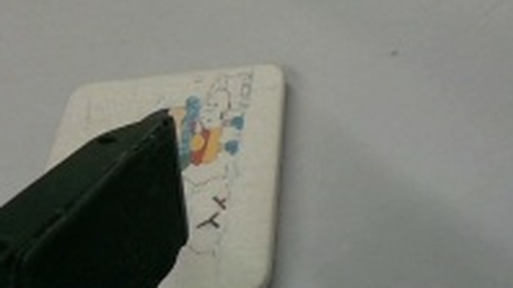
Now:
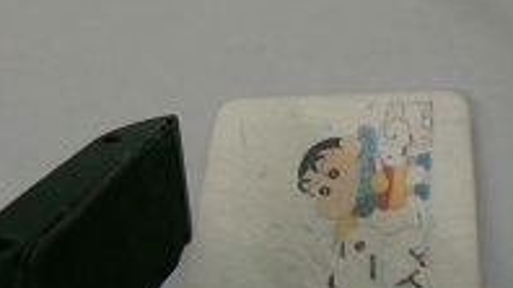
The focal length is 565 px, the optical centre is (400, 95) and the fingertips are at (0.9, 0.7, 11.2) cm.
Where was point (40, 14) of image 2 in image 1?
out of view
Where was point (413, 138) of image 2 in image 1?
[231, 104]
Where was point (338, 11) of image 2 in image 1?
[189, 6]
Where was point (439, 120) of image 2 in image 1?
[255, 88]
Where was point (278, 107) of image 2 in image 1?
[122, 87]
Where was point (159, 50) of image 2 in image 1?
[34, 49]
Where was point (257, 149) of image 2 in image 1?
[99, 122]
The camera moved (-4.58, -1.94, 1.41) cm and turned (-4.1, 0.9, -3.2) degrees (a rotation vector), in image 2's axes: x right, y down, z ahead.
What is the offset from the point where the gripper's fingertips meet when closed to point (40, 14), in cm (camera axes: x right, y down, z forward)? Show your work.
Match in image 1: out of view, so can't triangulate
Estimated depth ≈ 15.5 cm
Right of the camera = (x - centre x) · depth / focal length = (40 - 400) · 15.5 / 565 = -9.9 cm
Down from the camera = (y - centre y) · depth / focal length = (14 - 95) · 15.5 / 565 = -2.2 cm
From the fingertips = (right, down, depth) - fingertips = (-9.9, -2.2, 15.5) - (0.9, 0.7, 11.2) = (-10.8, -2.9, 4.3) cm
If I closed now, would that point be between the fingertips? no
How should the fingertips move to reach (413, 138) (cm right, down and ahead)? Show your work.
Match in image 1: (231, 104)
Lens distortion: small
With the camera's turn undone = (231, 104) rotated by (4.1, -0.9, 3.2) degrees = (222, 54)
Shift in x = 222 - 413 = -191 px
Pixels from centre = 222 - 400 = -178 px
Depth = (focal length · move right - pixels from centre · move ahead) / shift = (565 · (-4.58) - (-178) · 1.41) / (-191) = (-2587.7 - (-250.98)) / (-191) = -2336.72 / (-191) = 12.2 cm
Right of the camera = (x - centre x) · depth / focal length = (413 - 400) · 12.2 / 565 = 0.3 cm
Down from the camera = (y - centre y) · depth / focal length = (138 - 95) · 12.2 / 565 = 0.9 cm
From the fingertips = (right, down, depth) - fingertips = (0.3, 0.9, 12.2) - (0.9, 0.7, 11.2) = (-0.6, 0.2, 1.0) cm
If I closed now, would that point be between the fingertips? maybe
